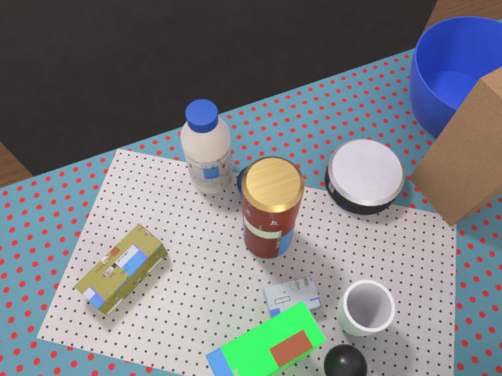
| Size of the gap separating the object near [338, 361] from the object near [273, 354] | 1.6 centimeters |
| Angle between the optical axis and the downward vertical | 27 degrees |
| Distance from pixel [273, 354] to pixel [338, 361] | 11.1 centimeters |
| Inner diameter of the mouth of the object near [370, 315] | 3.9 centimeters |
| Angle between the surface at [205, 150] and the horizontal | 64 degrees |
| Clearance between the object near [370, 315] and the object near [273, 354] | 3.9 centimeters |
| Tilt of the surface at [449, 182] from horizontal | 90 degrees |
